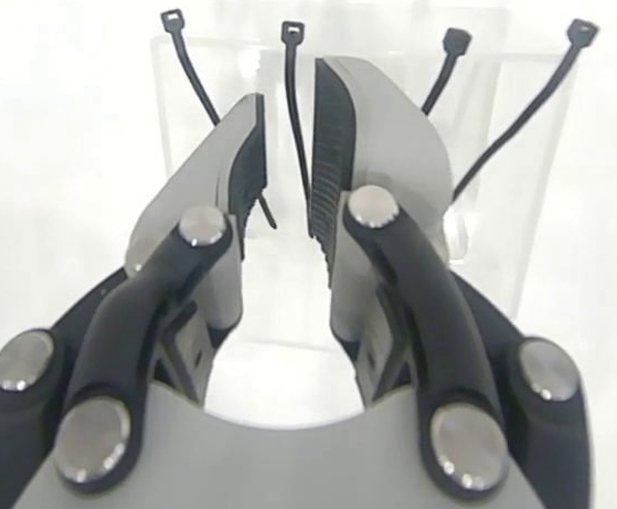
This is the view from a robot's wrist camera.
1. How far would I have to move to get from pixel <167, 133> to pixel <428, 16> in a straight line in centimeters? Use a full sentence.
distance from pixel <167, 133> to pixel <428, 16> is roughly 9.6 cm
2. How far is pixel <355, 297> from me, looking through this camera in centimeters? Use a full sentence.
The depth of pixel <355, 297> is 9.3 cm.
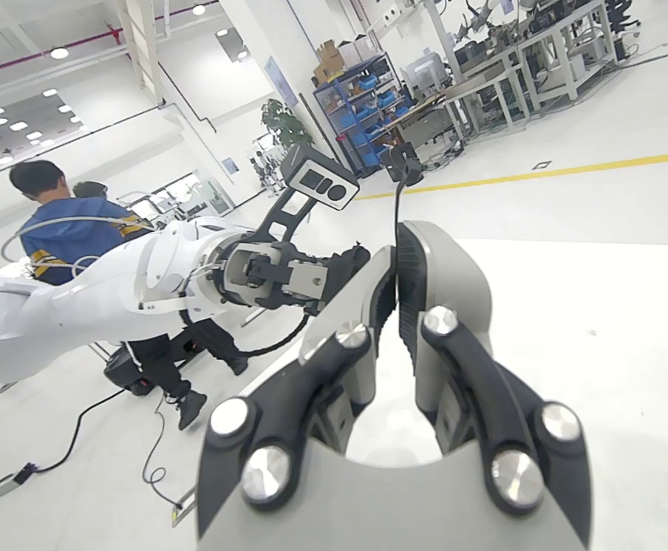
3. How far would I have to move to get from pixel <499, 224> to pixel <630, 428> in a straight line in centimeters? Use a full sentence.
distance from pixel <499, 224> to pixel <630, 428> is roughly 193.0 cm
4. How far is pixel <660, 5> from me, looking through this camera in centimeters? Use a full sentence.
The depth of pixel <660, 5> is 352.5 cm.
